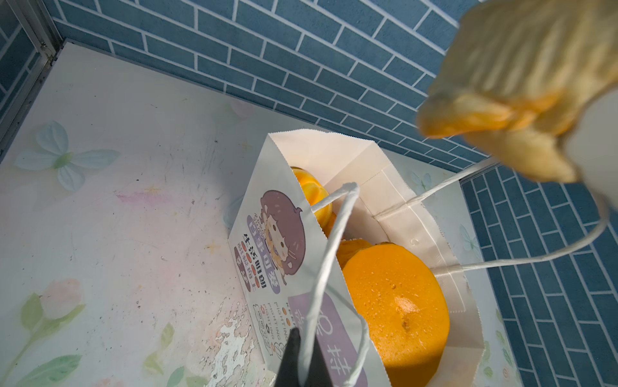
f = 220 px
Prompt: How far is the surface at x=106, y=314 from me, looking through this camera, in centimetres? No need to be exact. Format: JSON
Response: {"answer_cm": 30}

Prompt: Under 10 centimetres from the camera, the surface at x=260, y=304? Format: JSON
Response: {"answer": false}

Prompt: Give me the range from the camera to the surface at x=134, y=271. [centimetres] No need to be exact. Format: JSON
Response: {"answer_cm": 32}

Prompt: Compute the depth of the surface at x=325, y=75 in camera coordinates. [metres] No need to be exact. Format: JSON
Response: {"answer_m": 0.49}

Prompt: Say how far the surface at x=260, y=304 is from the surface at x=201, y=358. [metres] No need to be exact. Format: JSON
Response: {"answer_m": 0.13}

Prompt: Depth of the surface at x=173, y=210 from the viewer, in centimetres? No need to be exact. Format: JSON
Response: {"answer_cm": 38}

